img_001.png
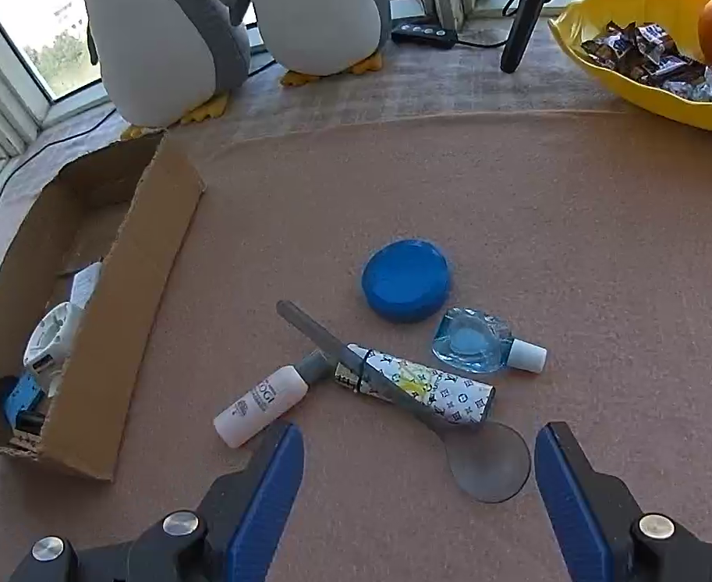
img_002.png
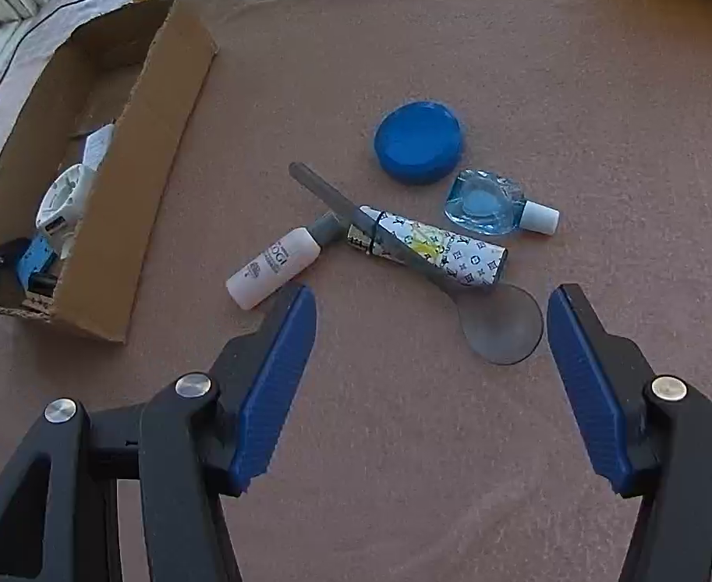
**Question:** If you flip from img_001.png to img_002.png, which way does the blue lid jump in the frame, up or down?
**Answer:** up

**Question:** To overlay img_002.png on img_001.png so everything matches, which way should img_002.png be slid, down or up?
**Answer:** down

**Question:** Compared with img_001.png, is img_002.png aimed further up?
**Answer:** no

